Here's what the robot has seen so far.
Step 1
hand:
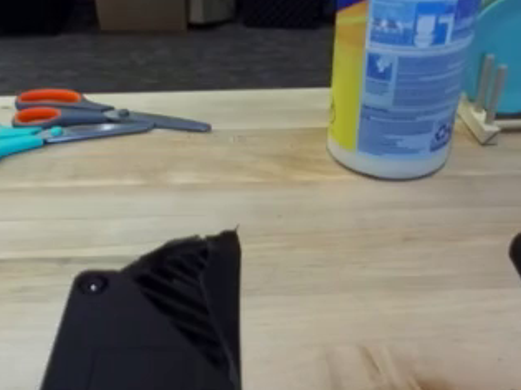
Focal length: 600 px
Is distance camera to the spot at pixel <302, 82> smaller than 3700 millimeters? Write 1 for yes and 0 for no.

1

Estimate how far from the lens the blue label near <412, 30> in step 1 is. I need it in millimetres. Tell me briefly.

Estimated at 442 millimeters.

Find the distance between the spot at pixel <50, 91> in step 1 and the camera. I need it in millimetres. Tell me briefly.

Approximately 636 millimeters.

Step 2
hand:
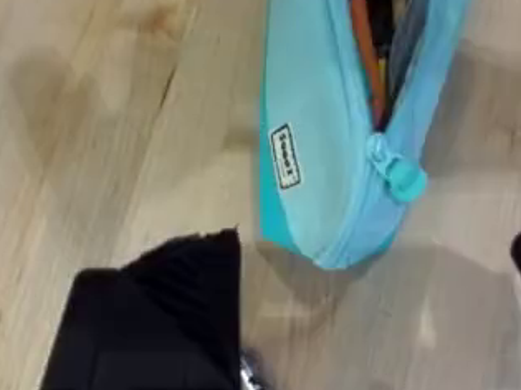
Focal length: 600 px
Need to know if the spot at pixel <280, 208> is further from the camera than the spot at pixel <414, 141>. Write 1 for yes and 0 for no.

1

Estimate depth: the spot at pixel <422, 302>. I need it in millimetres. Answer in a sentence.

That's 345 millimeters.

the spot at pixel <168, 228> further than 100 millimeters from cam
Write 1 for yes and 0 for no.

1

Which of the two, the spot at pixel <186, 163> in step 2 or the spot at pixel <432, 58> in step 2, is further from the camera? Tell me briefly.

the spot at pixel <186, 163> in step 2

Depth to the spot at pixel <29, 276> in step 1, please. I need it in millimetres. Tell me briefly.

About 423 millimeters from the camera.

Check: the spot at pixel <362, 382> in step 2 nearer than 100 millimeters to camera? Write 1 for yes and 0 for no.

0

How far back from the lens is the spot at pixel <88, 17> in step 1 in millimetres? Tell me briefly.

About 3337 millimeters.

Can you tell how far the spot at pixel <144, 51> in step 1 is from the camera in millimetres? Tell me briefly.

2961 millimeters.

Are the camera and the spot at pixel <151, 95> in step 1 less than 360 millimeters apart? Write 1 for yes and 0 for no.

0

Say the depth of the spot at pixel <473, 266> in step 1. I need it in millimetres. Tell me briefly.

433 millimeters from the camera.

